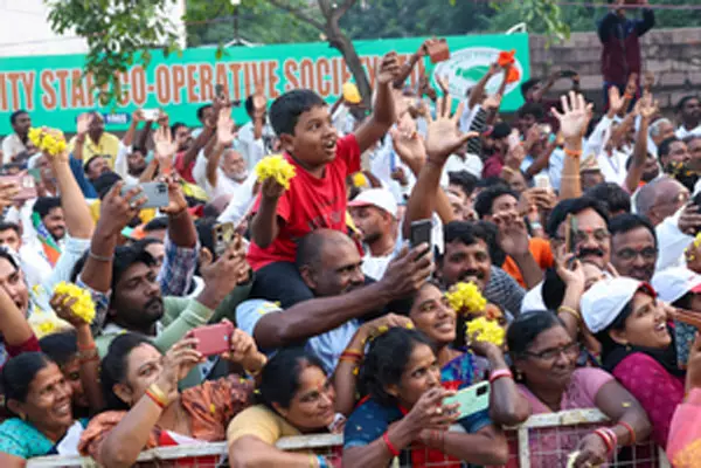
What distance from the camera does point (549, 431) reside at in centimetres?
439

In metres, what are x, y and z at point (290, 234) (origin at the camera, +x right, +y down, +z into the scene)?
(-0.27, 0.00, 5.14)

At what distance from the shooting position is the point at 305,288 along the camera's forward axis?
4.94 meters

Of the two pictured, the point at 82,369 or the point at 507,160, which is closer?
the point at 82,369

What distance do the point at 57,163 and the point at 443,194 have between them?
6.76 ft

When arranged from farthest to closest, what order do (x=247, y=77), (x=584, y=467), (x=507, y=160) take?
(x=247, y=77)
(x=507, y=160)
(x=584, y=467)

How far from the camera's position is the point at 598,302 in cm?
485

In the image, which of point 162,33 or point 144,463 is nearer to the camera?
point 144,463

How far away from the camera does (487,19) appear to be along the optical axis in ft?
83.5

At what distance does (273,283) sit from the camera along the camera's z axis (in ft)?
16.3

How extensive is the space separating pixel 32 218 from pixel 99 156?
2.08 metres

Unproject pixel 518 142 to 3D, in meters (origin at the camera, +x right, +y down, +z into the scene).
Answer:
(1.45, -0.80, 10.09)

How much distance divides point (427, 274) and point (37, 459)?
160 cm

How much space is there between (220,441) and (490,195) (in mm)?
3390

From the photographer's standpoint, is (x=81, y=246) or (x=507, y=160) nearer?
(x=81, y=246)

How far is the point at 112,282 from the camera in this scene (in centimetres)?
516

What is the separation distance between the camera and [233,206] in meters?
7.32

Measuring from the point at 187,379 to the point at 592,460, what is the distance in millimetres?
1846

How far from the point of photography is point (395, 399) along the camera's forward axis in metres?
4.36

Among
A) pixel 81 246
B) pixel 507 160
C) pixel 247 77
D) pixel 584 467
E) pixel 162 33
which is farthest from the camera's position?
pixel 247 77

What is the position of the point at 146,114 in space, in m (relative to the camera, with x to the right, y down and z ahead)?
(-1.76, -1.04, 10.07)

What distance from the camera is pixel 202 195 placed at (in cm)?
971

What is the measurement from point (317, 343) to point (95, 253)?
39.8 inches
